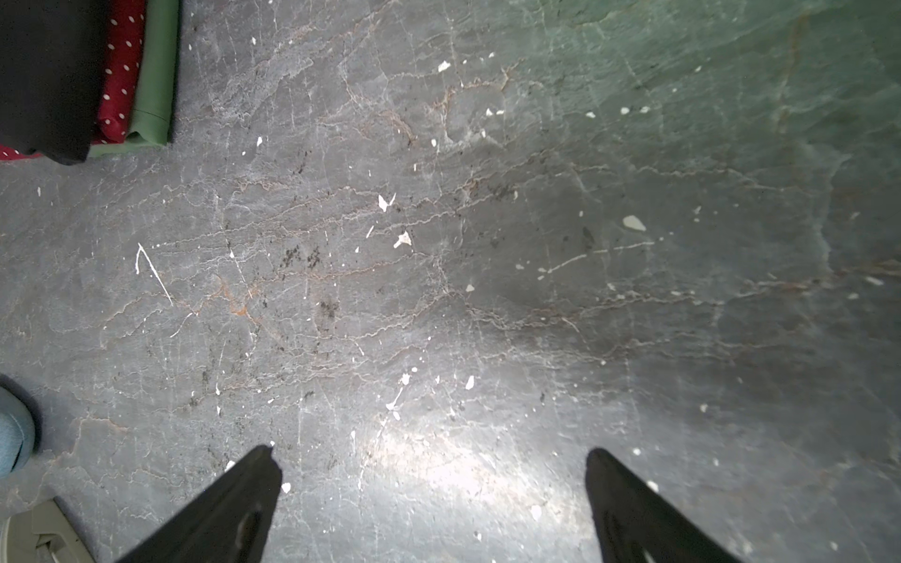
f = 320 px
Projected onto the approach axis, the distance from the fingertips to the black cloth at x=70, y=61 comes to 181 mm.
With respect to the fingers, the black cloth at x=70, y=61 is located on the left.
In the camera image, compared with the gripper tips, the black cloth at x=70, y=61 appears higher.
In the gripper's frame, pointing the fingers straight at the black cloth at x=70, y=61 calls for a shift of 241 mm to the left and 116 mm up.
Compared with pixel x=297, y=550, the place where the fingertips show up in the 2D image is higher.
